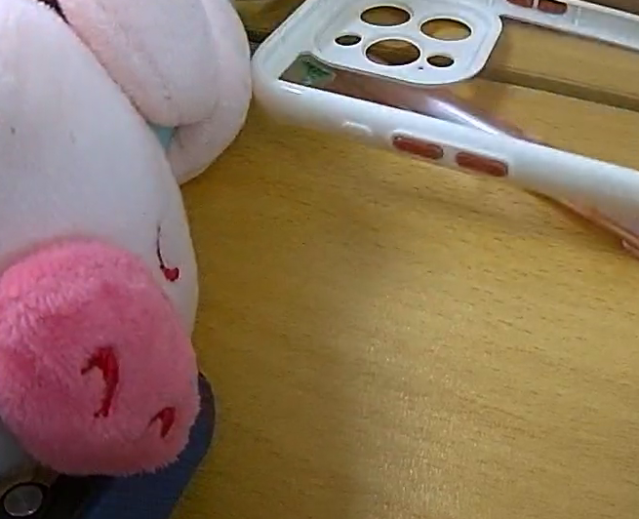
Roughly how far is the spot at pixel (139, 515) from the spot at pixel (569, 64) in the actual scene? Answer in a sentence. The spot at pixel (139, 515) and the spot at pixel (569, 64) are 15.2 cm apart.
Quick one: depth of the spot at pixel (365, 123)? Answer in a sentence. In camera coordinates, the spot at pixel (365, 123) has a depth of 12.7 cm.
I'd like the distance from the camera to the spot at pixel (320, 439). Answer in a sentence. From where the picture was taken, the spot at pixel (320, 439) is about 11.7 cm away.
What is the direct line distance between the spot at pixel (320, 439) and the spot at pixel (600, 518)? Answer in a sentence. Taking depth into account, the spot at pixel (320, 439) and the spot at pixel (600, 518) are 6.0 cm apart.
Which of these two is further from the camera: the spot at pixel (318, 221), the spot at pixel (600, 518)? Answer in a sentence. Comparing how far the spot at pixel (318, 221) and the spot at pixel (600, 518) are from the camera, the farther is the spot at pixel (318, 221).
